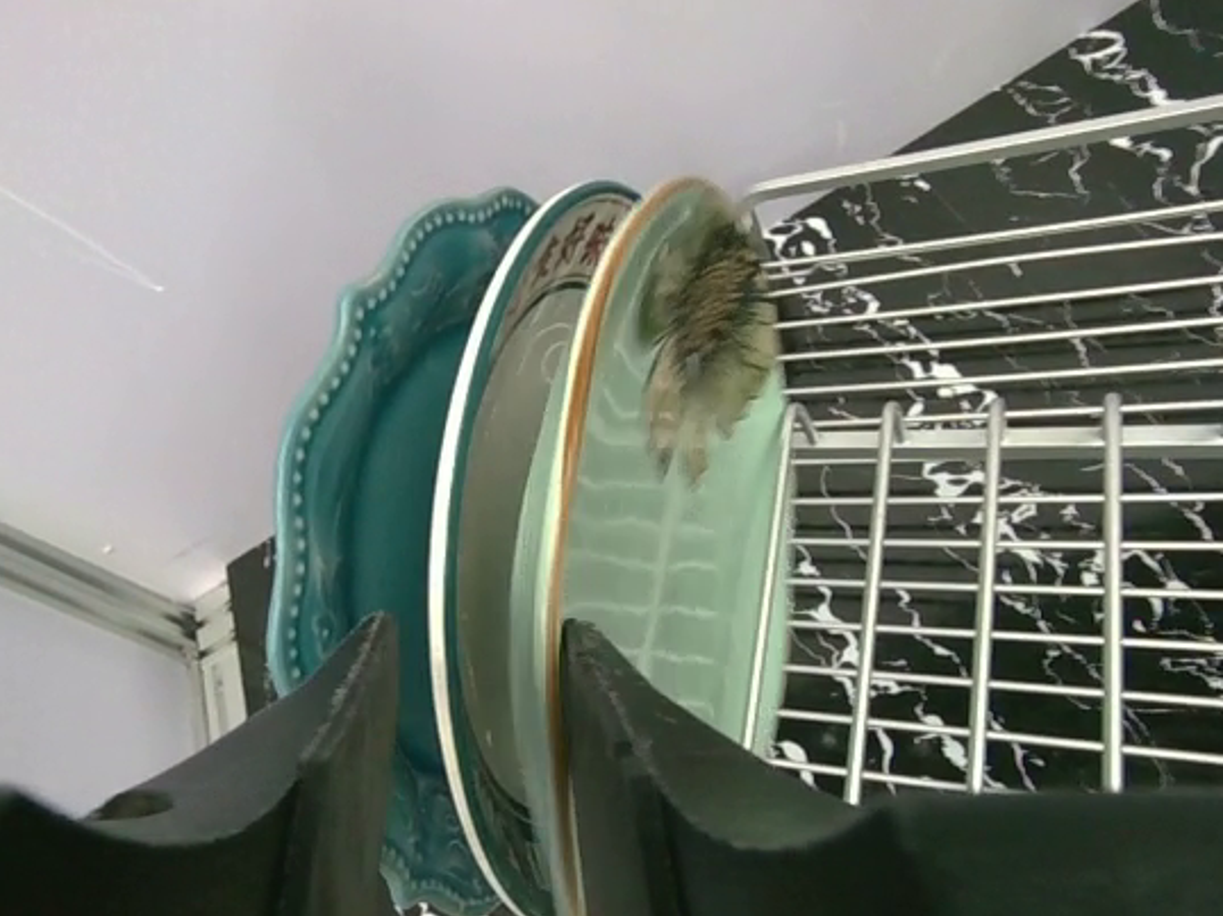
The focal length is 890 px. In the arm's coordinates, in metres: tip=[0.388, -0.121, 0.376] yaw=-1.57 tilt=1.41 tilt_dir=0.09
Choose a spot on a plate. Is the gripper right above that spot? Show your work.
Plate: pixel (528, 314)
Spot straight below the gripper: (836, 904)
Offset right in the image ≈ 0.006 m (measured parallel to the ground, though from here the point appears left of the landing spot)
Offset up in the image ≈ 0.075 m
Image right, in the arm's axes = (cos(yaw), sin(yaw)) = (cos(-1.57), sin(-1.57)) = (0.001, -1.000)
Image up, in the arm's axes = (-sin(yaw), cos(yaw)) = (1.000, 0.001)
Move = offset right × image right + offset up × image up = 0.006 × (0.001, -1.000) + 0.075 × (1.000, 0.001) = (0.075, -0.006) m
New position = tip + move = (0.388, -0.121) + (0.075, -0.006) = (0.463, -0.127) m
Distance to move = √(0.075² + (-0.006)²) = 0.075 m
Lined up (within 0.02 m)? 0.075 ≥ 0.02, so no
